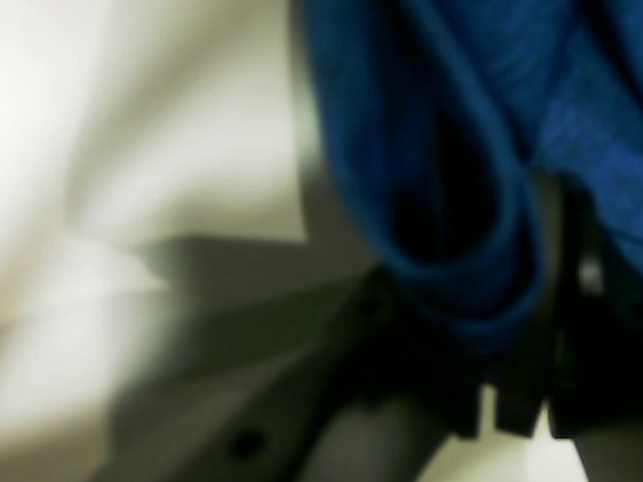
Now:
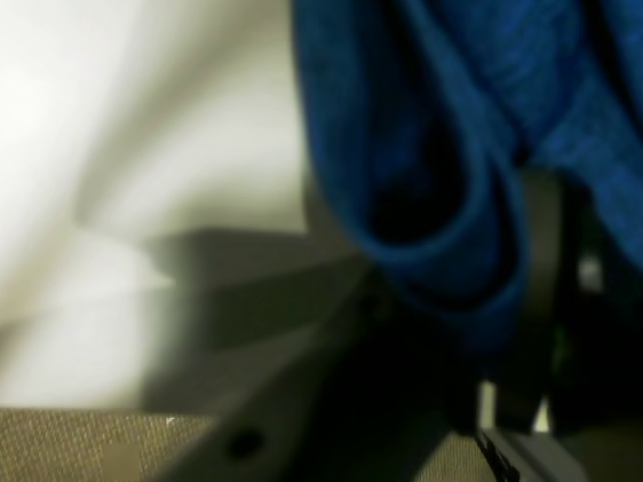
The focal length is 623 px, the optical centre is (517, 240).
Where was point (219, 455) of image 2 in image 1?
on the gripper
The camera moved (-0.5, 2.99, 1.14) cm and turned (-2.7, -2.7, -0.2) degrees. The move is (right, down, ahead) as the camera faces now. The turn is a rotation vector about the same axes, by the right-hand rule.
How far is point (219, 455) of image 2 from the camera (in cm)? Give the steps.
In image 1: it moves with the camera, so can't triangulate
Estimated depth ≈ 6.0 cm
